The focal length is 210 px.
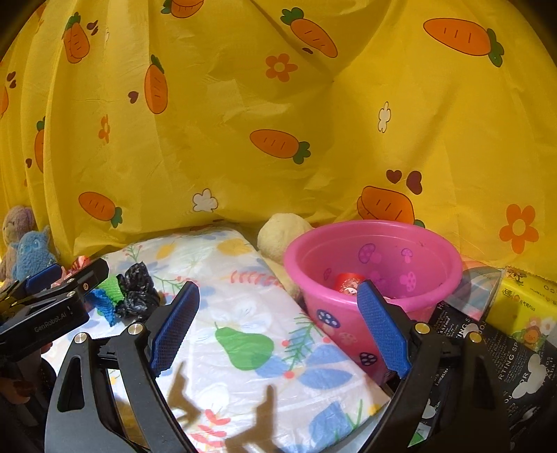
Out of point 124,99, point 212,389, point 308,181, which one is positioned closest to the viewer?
point 212,389

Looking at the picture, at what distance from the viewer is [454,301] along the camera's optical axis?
0.260 meters

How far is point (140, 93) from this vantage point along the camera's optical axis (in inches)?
13.37

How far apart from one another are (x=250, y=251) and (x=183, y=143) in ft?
0.969

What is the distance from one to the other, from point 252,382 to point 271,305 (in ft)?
0.414

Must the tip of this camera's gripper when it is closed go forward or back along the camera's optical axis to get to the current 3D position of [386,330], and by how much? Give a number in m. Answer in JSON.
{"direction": "back", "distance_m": 0.054}

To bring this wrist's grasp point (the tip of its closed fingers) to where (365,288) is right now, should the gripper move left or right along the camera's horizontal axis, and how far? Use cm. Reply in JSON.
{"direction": "right", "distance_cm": 4.5}

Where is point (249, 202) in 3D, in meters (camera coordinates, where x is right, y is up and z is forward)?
(-0.072, 0.069, 0.567)

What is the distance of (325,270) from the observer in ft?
1.194

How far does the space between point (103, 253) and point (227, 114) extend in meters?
0.545

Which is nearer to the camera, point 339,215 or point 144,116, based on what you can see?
point 144,116

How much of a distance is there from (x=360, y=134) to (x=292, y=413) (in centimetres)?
55.5

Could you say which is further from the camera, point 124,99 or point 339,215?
point 339,215

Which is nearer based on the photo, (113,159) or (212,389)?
(212,389)

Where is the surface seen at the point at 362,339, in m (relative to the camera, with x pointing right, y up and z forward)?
(0.094, -0.123, 0.200)

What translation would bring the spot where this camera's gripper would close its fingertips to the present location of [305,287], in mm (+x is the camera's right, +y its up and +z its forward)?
(27, -22, 77)

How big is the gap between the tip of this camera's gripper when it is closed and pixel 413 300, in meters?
0.125

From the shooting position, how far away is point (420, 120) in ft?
0.995

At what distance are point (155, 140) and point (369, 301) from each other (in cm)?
49.2

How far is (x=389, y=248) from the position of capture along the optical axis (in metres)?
0.346

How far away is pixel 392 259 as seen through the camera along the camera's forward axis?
34.5cm

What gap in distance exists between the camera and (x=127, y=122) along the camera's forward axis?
1.209 ft

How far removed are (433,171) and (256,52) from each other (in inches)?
19.70

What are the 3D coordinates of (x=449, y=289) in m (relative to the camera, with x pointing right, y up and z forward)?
(0.171, -0.061, 0.156)

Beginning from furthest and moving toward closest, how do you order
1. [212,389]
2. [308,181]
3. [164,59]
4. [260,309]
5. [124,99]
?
1. [308,181]
2. [164,59]
3. [124,99]
4. [260,309]
5. [212,389]

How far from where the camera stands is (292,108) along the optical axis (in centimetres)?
51.9

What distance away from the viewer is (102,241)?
1.610ft
